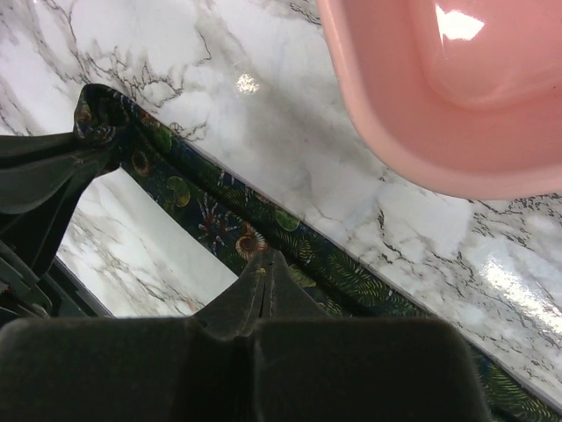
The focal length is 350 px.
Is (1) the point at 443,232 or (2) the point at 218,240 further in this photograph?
(2) the point at 218,240

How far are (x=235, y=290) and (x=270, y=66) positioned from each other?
0.116 metres

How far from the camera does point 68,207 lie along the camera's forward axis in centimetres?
18.4

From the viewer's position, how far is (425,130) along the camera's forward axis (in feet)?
0.280

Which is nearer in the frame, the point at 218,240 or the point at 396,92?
the point at 396,92

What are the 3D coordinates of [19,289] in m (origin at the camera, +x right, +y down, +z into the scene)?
(-0.122, 0.036, 0.158)

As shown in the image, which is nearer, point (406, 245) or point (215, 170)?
point (406, 245)

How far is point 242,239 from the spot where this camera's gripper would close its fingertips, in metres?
0.054

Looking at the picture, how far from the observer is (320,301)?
190 mm

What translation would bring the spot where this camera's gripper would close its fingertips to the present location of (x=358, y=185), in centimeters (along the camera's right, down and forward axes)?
(4.3, -3.3, 1.8)

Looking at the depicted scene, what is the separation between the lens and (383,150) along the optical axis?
0.073m

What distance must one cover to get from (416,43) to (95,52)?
19.3 centimetres

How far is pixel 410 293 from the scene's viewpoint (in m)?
0.174

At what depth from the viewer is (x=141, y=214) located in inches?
9.78

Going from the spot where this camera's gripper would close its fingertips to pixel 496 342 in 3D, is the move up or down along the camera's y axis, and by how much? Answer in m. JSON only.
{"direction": "down", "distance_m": 0.042}

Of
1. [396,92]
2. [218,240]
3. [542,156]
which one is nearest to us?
[542,156]

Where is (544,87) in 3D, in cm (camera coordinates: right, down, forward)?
(9.3, -4.5, 12.1)

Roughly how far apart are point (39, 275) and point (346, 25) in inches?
7.19

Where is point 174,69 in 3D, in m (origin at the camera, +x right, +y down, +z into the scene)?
(-0.061, -0.081, 0.193)

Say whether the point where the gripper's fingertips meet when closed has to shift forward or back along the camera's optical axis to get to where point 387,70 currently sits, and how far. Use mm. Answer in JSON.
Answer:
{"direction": "back", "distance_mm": 60}

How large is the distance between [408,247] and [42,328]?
158 millimetres

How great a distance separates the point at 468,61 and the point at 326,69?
2.28 inches

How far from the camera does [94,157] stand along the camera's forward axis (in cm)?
18.3

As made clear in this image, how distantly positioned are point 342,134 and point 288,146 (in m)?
0.030

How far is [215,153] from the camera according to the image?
20.0cm

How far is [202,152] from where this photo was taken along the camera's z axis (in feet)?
0.669

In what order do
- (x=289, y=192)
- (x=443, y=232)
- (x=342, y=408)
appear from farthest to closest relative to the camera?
(x=289, y=192) > (x=443, y=232) > (x=342, y=408)
